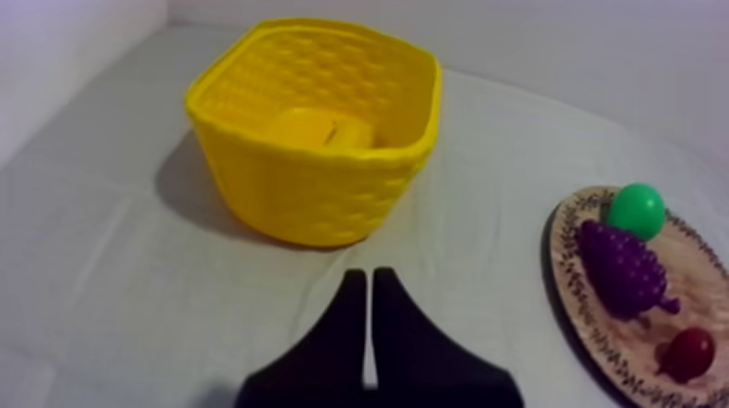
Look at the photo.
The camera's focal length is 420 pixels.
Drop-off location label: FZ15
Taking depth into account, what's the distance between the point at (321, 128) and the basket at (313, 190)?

19.9 cm

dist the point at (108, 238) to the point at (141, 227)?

3.5 cm

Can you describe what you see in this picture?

A yellow basket sits on a pale surface, with a patterned plate holding a green item, a purple bunch of toy grapes and a red item off to the right, and dark gripper fingers at the bottom.

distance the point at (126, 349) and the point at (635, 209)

51.6 cm

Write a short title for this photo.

Tabletop view from a robot gripper

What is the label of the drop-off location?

FZ15

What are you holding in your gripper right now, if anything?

Nothing

